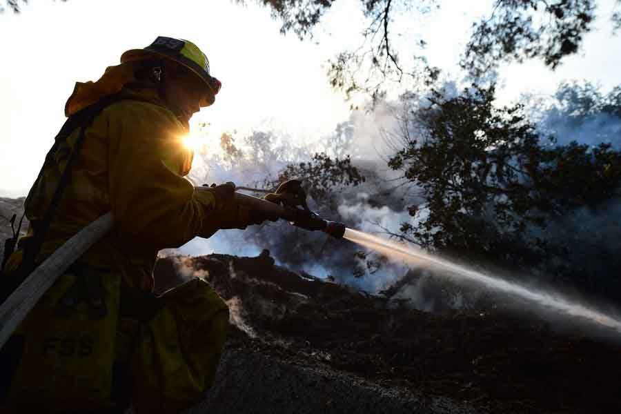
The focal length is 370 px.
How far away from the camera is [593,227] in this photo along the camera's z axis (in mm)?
6566

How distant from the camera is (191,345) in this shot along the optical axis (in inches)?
52.8

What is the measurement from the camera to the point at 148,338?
1284 millimetres

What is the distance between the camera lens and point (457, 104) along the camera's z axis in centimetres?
591

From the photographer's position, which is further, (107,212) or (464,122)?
(464,122)

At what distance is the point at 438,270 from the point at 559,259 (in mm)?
2148

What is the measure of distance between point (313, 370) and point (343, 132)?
40.8 m

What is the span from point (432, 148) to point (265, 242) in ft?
47.2

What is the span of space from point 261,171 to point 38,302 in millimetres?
35803

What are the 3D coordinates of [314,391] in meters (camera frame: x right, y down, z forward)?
(0.03, 1.24, 2.51)

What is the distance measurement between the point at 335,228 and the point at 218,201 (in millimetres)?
801

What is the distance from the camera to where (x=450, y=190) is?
619 centimetres

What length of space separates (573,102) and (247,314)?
18.0 meters

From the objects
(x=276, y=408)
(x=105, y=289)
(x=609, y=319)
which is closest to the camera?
(x=105, y=289)

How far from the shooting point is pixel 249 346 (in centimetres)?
312

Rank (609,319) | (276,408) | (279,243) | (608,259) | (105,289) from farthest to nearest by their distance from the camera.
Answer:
1. (279,243)
2. (608,259)
3. (609,319)
4. (276,408)
5. (105,289)

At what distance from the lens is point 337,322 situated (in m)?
4.13

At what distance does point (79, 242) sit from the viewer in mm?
1140

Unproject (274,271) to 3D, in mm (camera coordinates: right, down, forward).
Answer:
(-699, 1269, 7375)

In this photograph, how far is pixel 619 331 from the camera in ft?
13.5

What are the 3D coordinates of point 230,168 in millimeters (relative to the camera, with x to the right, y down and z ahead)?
(-8832, -4283, 41188)

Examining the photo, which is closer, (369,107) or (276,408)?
(276,408)

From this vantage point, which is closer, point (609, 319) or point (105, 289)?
point (105, 289)
